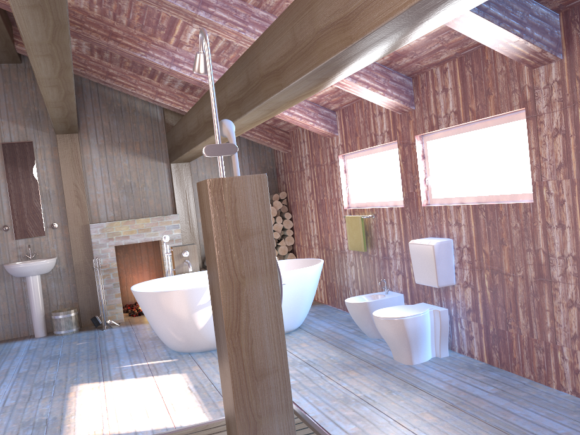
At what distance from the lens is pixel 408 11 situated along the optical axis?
201 centimetres

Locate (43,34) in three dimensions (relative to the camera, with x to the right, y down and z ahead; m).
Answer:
(-1.43, -1.06, 3.29)

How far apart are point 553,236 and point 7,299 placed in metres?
6.30

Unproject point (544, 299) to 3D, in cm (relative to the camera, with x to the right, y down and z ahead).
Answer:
(157, 51, 344)

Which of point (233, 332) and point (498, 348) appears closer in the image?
point (233, 332)

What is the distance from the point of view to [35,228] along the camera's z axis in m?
7.05

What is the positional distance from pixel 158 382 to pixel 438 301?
2.36 metres

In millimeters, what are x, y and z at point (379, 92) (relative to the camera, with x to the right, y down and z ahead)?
(707, -990, 4450)

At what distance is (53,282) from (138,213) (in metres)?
1.37

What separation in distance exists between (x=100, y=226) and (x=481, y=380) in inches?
201

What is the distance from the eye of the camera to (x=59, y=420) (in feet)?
12.8

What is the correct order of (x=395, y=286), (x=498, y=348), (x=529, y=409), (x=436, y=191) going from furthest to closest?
(x=395, y=286) > (x=436, y=191) > (x=498, y=348) > (x=529, y=409)

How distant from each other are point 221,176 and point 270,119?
4607 millimetres

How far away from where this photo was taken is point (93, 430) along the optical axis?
3.65 m

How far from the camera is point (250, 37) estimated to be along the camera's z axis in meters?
4.11

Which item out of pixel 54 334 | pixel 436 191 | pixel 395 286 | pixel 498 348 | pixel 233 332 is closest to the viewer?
pixel 233 332

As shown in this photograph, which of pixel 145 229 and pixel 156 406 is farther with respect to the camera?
pixel 145 229

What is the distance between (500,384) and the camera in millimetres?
3626

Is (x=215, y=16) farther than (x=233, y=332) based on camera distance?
Yes

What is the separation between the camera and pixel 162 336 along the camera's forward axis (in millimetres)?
5271

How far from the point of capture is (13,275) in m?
6.78

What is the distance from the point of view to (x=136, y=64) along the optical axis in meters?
6.43

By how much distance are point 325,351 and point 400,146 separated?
1.89m
